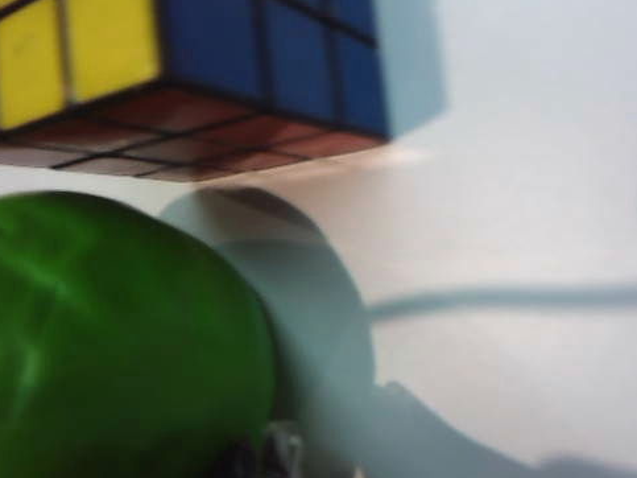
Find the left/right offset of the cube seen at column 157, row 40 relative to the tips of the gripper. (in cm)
Left: 1.0 cm.
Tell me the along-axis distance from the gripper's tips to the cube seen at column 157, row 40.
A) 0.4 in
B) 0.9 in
A
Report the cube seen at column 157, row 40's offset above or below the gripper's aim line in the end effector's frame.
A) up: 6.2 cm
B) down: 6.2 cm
A
